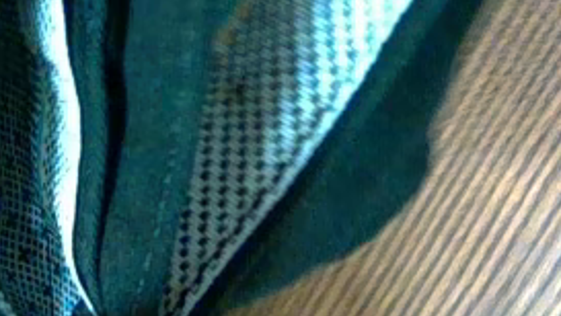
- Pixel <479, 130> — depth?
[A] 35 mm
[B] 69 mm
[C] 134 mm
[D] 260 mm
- C
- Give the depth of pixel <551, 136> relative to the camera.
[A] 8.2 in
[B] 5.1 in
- B
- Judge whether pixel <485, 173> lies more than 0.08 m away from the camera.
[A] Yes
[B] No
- A
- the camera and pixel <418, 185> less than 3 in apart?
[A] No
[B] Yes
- A
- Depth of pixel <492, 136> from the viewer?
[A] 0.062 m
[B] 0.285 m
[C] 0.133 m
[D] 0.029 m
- C
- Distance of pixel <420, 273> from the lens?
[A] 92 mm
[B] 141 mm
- B
